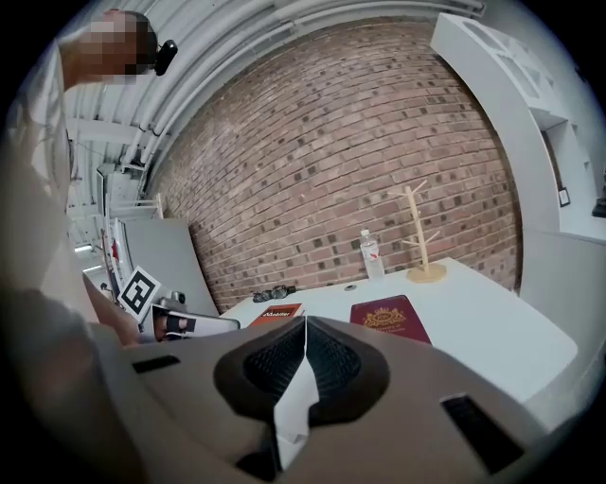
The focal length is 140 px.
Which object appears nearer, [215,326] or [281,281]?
[215,326]

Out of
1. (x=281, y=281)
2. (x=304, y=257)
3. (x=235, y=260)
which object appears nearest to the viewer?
(x=304, y=257)

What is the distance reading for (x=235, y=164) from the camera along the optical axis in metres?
0.80

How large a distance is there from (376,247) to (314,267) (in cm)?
32.9

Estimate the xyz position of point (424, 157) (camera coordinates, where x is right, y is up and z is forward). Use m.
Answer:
(0.538, 0.404, 0.471)

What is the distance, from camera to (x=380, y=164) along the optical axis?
55.0 centimetres

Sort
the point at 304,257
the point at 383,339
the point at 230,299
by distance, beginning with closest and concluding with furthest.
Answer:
the point at 383,339, the point at 304,257, the point at 230,299

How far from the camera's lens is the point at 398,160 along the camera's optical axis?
51.8 centimetres

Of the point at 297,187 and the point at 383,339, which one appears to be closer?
the point at 383,339

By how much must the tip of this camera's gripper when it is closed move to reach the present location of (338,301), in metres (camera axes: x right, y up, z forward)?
(0.137, -0.163, 0.431)

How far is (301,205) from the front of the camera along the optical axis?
70.8 centimetres

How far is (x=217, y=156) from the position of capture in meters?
0.85

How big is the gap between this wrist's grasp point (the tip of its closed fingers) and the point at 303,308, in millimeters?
506

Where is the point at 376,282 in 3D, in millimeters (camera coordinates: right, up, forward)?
(304, -153, 569)

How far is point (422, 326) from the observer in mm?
210

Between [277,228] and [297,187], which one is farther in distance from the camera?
[277,228]

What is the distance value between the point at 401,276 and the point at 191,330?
2.210 feet

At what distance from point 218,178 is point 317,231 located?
81.6 cm

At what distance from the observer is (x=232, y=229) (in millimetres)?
895

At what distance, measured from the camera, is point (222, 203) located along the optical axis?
35.06 inches

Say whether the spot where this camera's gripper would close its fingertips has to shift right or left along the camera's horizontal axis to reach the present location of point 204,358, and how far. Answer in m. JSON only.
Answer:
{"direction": "left", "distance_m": 0.037}

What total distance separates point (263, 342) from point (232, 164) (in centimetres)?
105.8

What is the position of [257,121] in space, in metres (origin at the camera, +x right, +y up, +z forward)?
(-0.303, 0.785, 0.700)

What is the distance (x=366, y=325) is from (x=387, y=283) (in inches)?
12.09

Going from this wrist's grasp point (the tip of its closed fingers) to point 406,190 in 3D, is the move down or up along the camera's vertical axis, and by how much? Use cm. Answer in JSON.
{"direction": "up", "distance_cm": 25.3}

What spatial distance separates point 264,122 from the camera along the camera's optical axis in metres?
0.69

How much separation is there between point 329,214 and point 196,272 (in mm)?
1096
